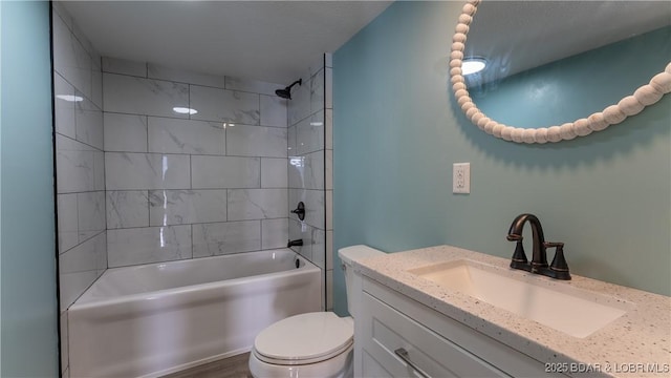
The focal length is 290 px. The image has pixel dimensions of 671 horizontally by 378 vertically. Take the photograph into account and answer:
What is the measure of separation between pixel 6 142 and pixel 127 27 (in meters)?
1.12

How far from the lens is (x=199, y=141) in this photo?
102 inches

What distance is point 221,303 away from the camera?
1.95 metres

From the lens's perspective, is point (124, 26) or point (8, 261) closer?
point (8, 261)

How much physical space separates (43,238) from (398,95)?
6.04 feet

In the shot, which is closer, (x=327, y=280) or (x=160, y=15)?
(x=160, y=15)

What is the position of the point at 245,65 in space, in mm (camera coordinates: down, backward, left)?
(-1026, -2402, 746)

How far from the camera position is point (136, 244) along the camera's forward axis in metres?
2.40

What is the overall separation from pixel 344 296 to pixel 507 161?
144cm

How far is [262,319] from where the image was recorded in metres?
2.07

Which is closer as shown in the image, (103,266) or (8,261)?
(8,261)

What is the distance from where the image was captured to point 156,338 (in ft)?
5.92

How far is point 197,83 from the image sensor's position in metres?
2.58

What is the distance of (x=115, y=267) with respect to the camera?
232 centimetres

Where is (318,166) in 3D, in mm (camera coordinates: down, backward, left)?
(-180, -2303, 138)

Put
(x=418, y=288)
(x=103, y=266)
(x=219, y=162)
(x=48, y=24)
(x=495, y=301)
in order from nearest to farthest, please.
(x=418, y=288) → (x=495, y=301) → (x=48, y=24) → (x=103, y=266) → (x=219, y=162)

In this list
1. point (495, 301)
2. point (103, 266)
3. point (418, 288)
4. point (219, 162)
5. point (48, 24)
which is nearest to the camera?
point (418, 288)

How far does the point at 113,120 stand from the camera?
2305 mm

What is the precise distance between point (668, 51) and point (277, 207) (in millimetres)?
2700

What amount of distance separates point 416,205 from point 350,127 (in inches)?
31.0

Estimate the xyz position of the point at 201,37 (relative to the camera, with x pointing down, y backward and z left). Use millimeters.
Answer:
(-1007, -1917, 888)

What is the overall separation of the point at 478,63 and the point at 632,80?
19.3 inches

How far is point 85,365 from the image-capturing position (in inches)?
64.1
